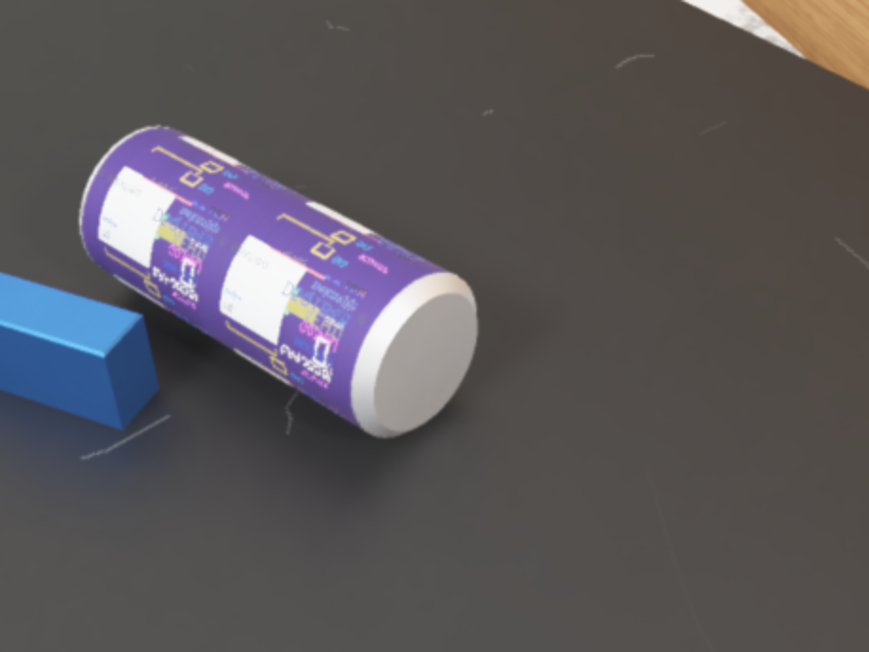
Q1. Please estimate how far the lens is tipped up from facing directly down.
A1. 50 deg

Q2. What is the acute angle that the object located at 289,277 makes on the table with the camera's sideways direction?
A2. 42 deg

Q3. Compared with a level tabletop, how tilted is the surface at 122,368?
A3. 90 deg

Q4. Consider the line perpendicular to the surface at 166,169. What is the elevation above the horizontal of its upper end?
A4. 80 deg

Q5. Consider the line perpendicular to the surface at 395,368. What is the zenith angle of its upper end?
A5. 90 deg

